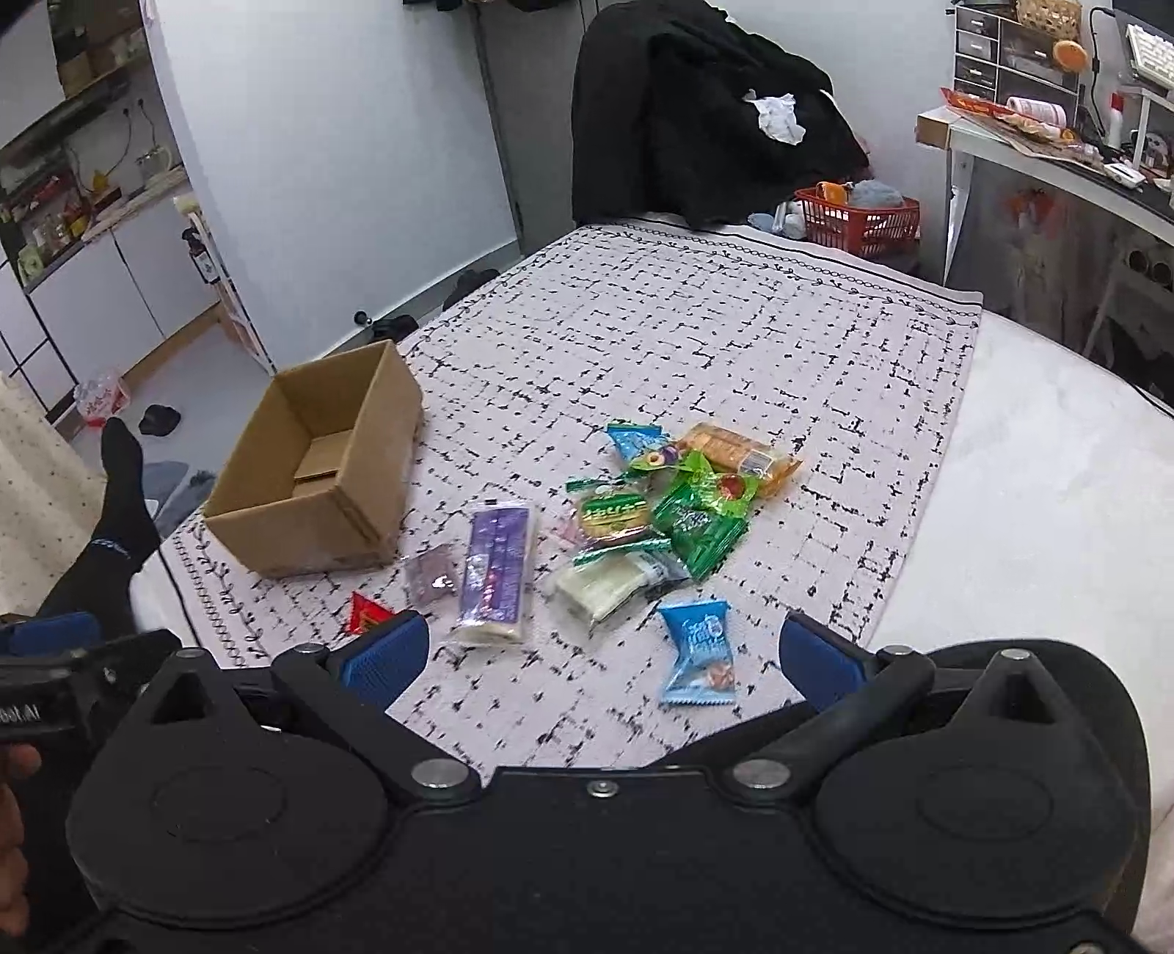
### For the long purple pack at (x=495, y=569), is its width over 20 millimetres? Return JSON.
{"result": true}

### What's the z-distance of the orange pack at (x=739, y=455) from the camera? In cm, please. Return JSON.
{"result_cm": 40.6}

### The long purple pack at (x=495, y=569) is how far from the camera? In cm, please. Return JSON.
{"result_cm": 37.6}

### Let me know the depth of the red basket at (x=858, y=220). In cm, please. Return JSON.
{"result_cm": 62.9}

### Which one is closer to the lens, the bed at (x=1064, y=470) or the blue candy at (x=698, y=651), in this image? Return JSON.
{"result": "blue candy"}

